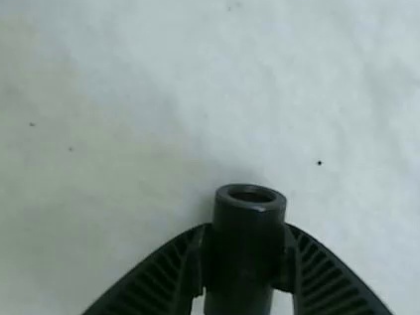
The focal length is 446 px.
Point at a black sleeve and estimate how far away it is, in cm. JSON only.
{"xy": [244, 283], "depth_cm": 11.2}
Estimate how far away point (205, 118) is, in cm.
11.4
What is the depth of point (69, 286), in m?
0.13
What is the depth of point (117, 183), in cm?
11.8
